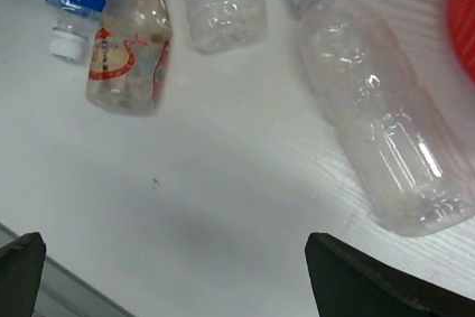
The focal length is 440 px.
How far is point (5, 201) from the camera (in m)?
0.441
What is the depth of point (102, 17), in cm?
36.6
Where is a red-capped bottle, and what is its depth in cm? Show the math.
Location: (130, 37)
Edge pixels: (102, 18), (171, 30)
Size in the image = √((171 − 102)² + (30 − 18)²) = 70 px
Actual size ≈ 6.0 cm
Distance from the camera = focal length × actual size ÷ size in the image = 440 × 6.0 ÷ 70 = 37.7 cm
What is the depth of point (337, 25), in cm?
35.1
